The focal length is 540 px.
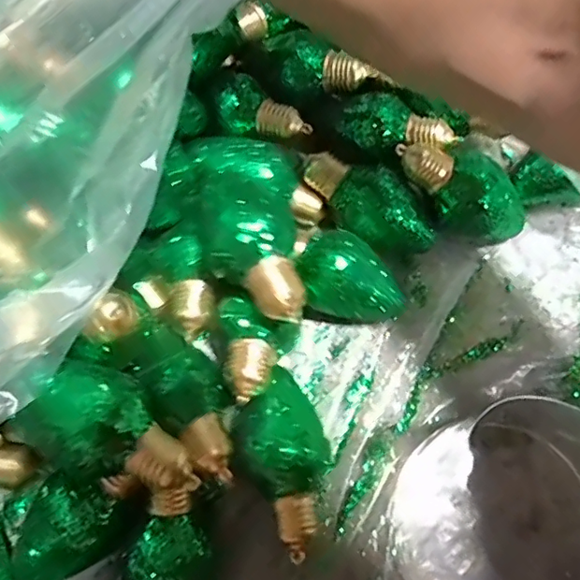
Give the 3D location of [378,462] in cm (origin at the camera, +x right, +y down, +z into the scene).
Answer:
(5.4, 10.6, 33.1)

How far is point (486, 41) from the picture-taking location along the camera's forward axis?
206 millimetres

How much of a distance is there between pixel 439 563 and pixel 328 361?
134 mm

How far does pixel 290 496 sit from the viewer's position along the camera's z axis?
0.293 metres

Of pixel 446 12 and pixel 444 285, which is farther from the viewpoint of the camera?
pixel 444 285

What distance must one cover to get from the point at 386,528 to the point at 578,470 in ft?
0.419

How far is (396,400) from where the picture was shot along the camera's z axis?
13.50 inches

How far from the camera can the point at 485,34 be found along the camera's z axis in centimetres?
20.5

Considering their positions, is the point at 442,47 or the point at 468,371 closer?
the point at 442,47

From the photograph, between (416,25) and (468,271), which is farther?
(468,271)

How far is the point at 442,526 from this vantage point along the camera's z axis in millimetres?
324

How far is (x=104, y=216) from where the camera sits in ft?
0.834

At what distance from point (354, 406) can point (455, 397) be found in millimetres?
66

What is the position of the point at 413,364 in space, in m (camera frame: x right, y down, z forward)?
(0.081, 0.048, 0.350)

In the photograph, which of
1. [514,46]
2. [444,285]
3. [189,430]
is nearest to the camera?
[514,46]

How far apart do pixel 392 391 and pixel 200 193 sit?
17.2 cm

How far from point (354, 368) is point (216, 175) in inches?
5.87

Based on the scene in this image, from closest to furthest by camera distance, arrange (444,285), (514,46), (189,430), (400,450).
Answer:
1. (514,46)
2. (189,430)
3. (400,450)
4. (444,285)

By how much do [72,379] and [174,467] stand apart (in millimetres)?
66

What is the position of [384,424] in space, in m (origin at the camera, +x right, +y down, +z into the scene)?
(0.059, 0.084, 0.338)

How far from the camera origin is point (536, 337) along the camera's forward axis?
0.356 metres

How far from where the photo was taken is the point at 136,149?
0.253 m

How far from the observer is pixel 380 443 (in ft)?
1.094
